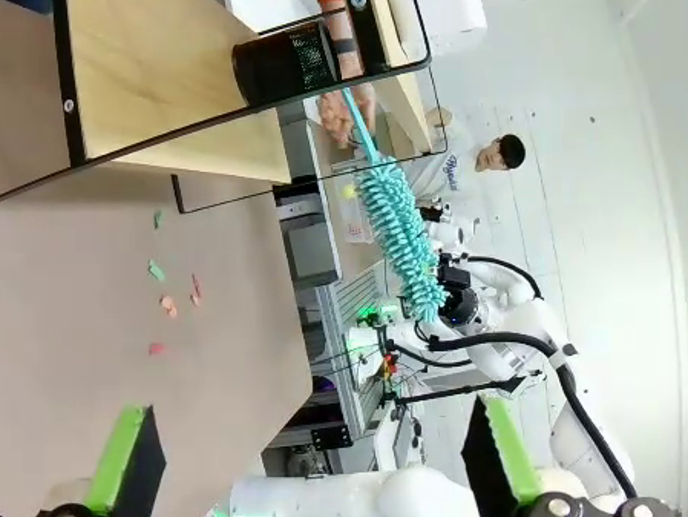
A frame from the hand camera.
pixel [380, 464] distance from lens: 2221 millimetres.
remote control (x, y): Remote control not found.
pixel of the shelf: [157, 55]
